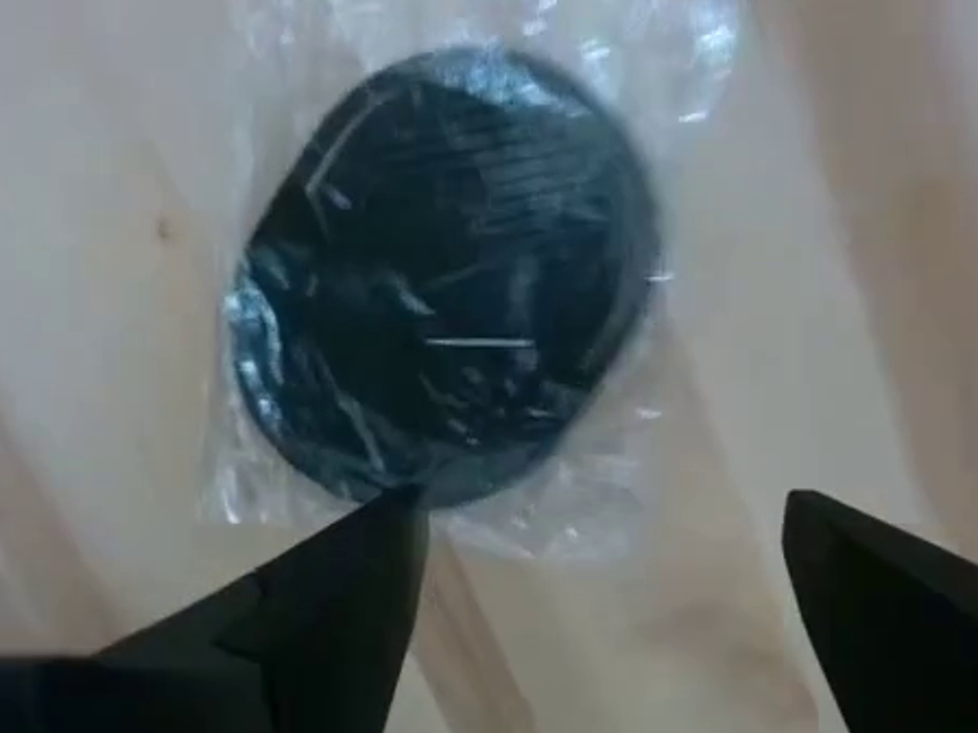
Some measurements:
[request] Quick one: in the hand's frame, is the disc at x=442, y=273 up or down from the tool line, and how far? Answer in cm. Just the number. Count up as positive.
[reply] 2.7
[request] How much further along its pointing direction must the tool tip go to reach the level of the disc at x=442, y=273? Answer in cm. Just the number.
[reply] 5.3
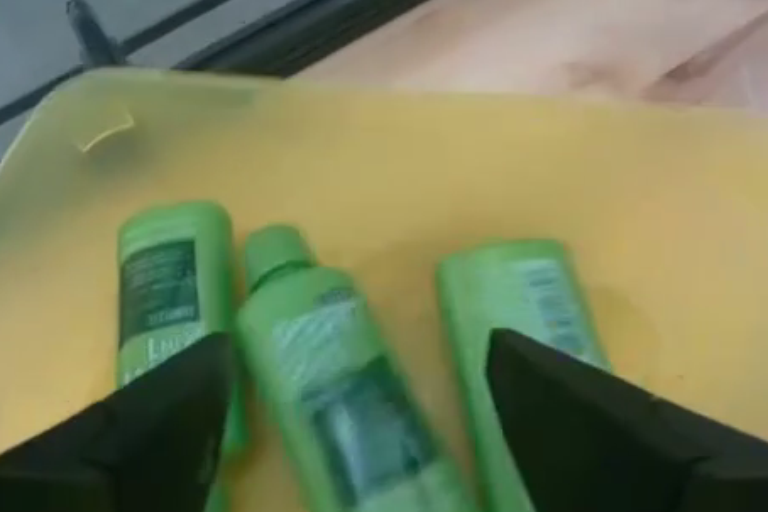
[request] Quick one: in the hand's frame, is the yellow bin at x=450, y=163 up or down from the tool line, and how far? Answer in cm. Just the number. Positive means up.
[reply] 1.7
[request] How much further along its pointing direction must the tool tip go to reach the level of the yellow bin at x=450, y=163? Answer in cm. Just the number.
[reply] 10.7
